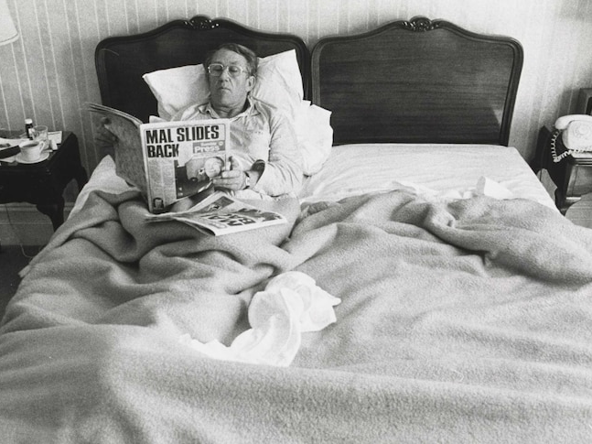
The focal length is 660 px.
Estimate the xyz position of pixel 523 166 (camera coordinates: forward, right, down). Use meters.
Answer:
(2.49, 0.86, -0.21)

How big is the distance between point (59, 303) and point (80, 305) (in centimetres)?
5

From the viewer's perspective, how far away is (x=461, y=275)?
1.69m

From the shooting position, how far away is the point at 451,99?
264 cm

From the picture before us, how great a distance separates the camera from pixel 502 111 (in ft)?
8.76

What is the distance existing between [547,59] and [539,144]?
35 centimetres

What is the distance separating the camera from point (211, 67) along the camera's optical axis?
88.3 inches

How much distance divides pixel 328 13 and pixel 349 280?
135 cm

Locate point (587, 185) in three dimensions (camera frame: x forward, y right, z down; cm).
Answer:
(246, 110, -14)

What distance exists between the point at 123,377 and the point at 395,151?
165 cm

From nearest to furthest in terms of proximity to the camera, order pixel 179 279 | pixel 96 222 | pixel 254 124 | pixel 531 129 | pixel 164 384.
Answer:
pixel 164 384
pixel 179 279
pixel 96 222
pixel 254 124
pixel 531 129

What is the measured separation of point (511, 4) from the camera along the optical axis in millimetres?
2580

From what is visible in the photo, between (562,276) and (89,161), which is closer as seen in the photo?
(562,276)

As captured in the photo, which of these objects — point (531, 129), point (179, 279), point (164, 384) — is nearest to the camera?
point (164, 384)

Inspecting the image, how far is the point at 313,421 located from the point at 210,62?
1465 mm

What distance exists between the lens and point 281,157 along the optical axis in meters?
2.25

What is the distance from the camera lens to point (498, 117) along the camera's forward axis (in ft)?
8.79

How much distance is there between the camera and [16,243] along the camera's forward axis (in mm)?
3009

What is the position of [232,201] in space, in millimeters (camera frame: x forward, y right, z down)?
(1888, -179, -57)

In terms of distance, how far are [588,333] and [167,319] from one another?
922 millimetres

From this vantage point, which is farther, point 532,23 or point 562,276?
point 532,23

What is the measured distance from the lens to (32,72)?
8.84 feet

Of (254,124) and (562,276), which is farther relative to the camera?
(254,124)
